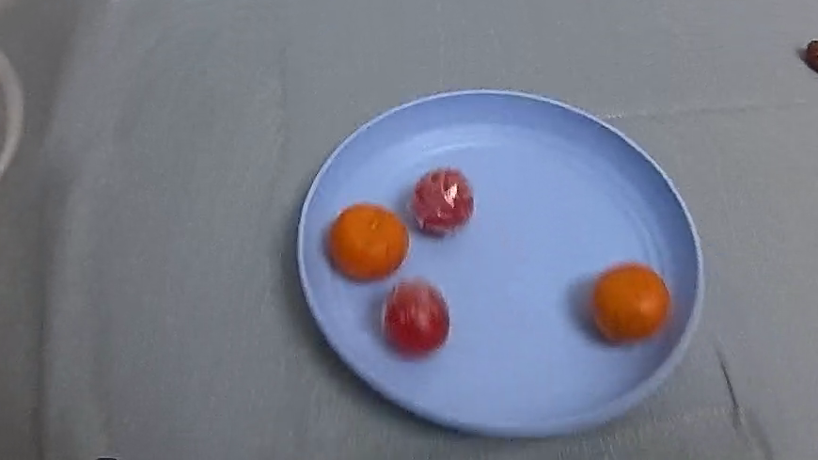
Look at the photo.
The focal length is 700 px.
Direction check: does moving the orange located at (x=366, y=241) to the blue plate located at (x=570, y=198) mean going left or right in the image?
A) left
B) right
B) right
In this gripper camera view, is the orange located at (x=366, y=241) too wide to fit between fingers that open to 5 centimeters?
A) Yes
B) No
B) No
